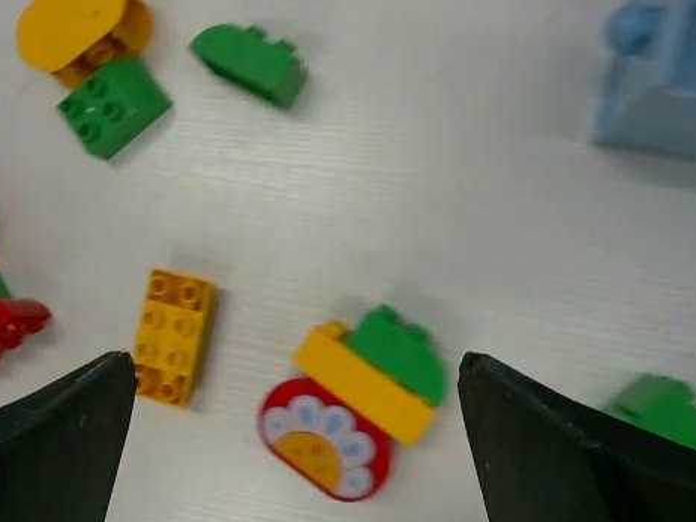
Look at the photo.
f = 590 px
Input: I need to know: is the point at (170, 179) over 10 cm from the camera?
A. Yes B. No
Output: A
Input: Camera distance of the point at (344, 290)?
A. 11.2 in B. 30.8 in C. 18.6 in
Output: A
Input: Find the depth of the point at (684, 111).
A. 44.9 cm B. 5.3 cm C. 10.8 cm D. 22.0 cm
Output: D
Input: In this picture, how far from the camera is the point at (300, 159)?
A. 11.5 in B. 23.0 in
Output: A
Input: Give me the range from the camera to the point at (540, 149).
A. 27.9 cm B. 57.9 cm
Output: A
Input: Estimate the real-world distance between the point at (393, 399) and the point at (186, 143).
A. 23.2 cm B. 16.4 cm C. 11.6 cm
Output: B
